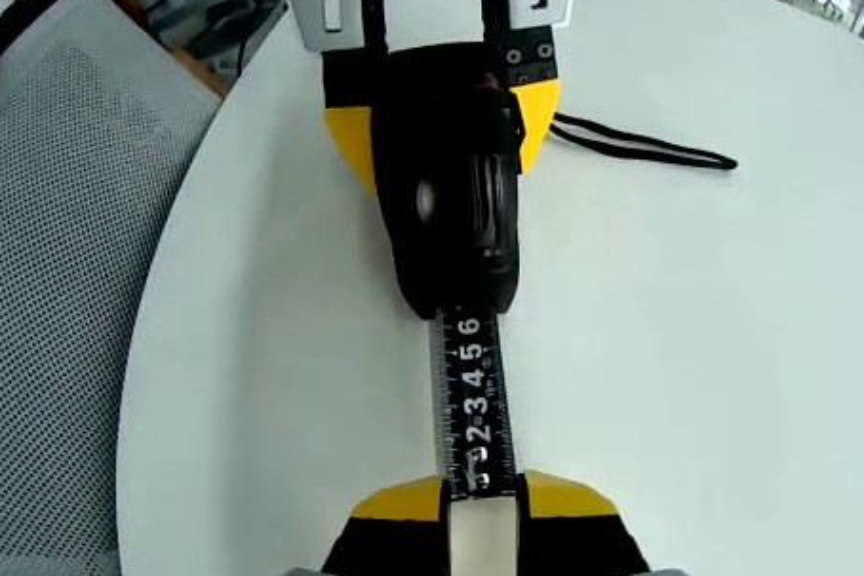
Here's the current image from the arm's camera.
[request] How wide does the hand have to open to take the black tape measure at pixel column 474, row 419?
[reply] 23mm
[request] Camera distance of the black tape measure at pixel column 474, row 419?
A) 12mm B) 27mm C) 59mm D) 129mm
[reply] D)
